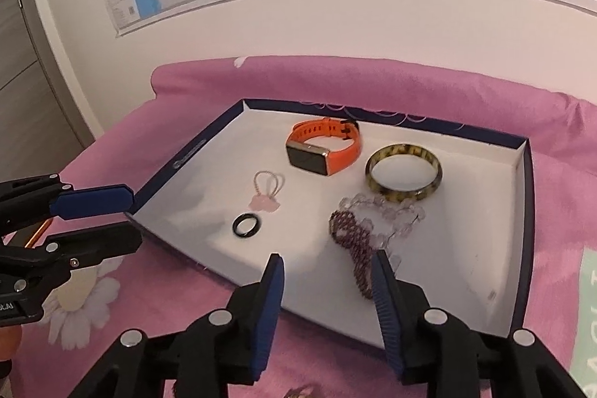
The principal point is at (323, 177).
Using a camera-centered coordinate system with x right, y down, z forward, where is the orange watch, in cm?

(-0.9, -2.3, 24.5)

